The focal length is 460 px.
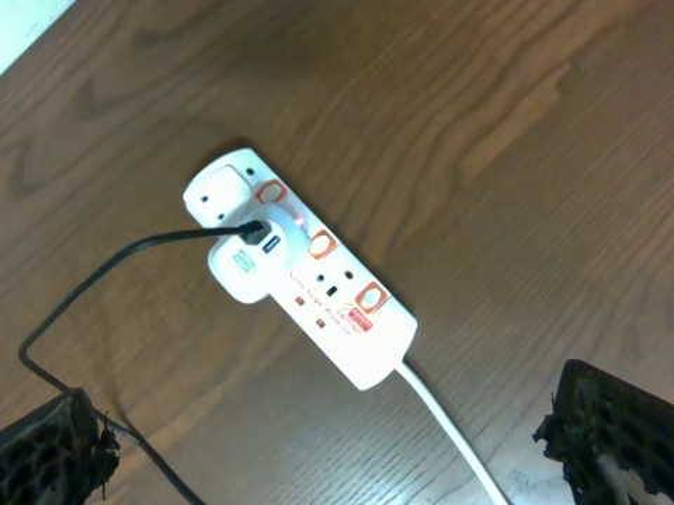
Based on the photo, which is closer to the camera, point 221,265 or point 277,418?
point 221,265

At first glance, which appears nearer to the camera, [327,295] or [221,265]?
[221,265]

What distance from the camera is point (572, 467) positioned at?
0.289 ft

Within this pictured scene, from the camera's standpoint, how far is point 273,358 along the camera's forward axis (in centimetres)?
36.1

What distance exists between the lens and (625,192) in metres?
0.356

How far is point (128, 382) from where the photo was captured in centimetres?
36.7

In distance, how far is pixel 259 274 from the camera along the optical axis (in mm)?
308

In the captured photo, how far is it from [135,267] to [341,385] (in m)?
0.196

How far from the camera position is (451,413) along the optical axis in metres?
0.352

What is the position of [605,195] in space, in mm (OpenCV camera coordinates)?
(204, -43, 357)

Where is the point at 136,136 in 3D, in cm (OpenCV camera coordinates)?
(-17.1, -9.9, 37.8)

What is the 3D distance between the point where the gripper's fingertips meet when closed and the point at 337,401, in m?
0.275

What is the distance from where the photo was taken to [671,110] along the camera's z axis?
0.358 meters

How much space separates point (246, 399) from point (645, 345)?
11.97 inches

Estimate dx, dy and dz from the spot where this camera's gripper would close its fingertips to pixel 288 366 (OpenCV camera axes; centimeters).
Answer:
(-3.3, 5.6, 26.6)

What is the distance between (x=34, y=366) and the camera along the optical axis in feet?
1.216

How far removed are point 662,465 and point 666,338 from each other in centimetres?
34.2

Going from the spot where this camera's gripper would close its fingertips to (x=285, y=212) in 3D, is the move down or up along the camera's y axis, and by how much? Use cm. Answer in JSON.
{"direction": "up", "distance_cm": 6.2}

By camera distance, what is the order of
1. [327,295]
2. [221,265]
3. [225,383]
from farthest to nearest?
[225,383] > [327,295] > [221,265]

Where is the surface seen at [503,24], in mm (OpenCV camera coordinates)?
(132, -182, 369)

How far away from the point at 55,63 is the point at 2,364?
26.7cm

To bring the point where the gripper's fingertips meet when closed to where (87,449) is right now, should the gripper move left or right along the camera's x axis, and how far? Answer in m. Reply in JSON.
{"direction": "left", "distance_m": 0.042}

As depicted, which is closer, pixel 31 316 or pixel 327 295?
pixel 327 295

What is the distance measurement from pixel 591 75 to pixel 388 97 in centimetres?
15.7

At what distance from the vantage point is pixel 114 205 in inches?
14.79

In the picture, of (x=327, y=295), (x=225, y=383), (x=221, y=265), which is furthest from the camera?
(x=225, y=383)

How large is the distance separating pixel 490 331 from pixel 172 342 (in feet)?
0.830
